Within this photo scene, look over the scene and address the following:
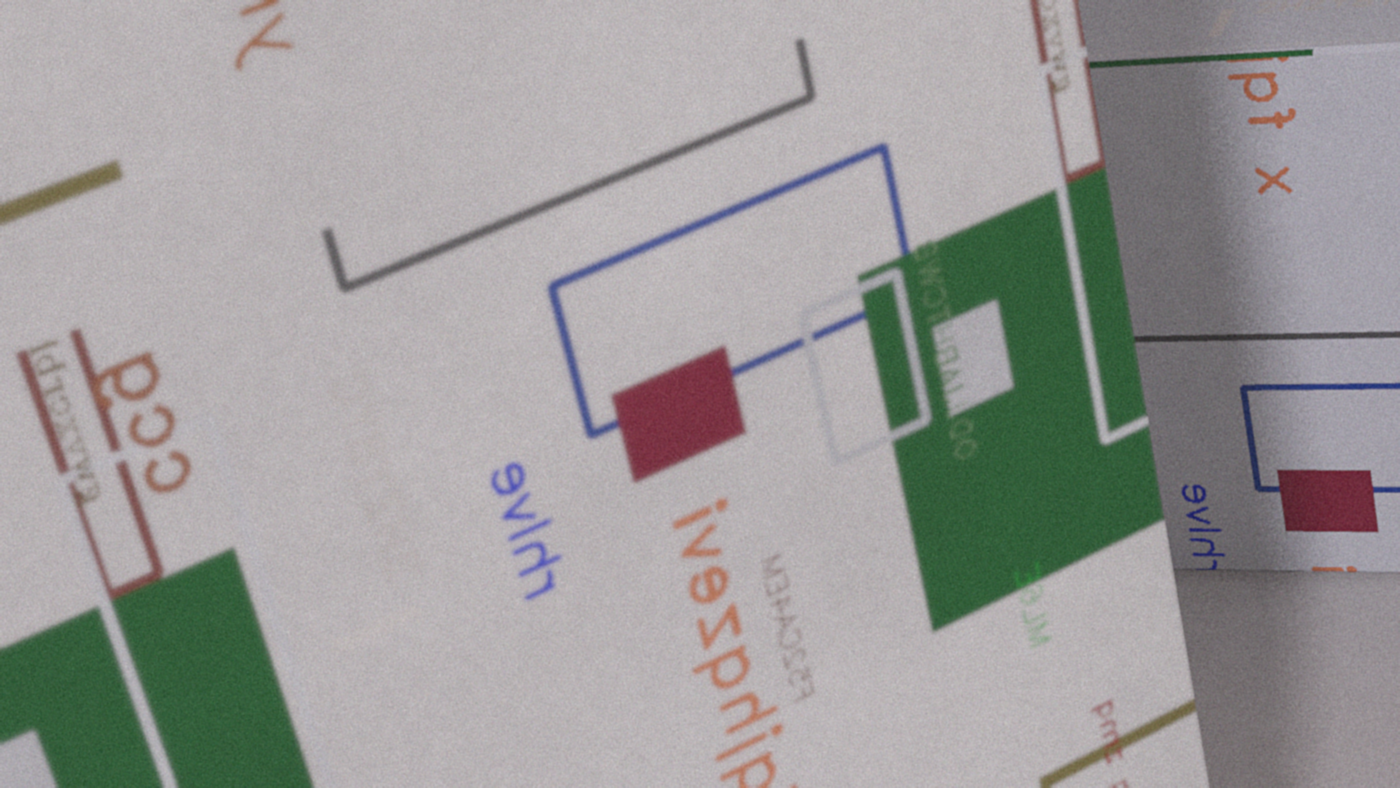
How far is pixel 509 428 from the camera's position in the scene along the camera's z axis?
207mm

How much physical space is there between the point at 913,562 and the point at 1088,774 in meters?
0.03

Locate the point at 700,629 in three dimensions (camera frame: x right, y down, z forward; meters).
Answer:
(0.000, 0.018, 0.220)

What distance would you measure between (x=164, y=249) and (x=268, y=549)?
0.076 feet

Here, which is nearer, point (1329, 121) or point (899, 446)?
point (899, 446)

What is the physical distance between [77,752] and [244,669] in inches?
0.49

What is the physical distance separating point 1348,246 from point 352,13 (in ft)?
0.69

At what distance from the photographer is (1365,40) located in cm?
36.0

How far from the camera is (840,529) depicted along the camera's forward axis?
223mm

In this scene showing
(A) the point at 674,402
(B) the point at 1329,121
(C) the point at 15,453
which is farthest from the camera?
(B) the point at 1329,121

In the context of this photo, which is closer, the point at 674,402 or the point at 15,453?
the point at 15,453

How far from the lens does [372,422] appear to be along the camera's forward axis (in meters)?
0.20

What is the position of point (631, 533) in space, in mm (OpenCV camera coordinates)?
(-5, 10, 214)

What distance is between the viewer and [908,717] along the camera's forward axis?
0.761 feet

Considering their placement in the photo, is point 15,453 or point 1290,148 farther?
point 1290,148

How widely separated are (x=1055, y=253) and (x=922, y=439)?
0.02m

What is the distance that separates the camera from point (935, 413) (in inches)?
8.81

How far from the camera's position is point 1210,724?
14.73 inches

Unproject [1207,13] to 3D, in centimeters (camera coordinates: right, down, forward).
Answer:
(6.5, -4.9, 37.9)

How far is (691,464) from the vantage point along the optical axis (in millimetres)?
215

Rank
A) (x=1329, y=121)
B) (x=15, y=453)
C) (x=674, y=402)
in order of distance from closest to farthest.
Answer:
(x=15, y=453)
(x=674, y=402)
(x=1329, y=121)

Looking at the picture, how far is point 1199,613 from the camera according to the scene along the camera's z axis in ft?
1.30

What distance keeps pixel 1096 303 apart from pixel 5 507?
0.280 feet
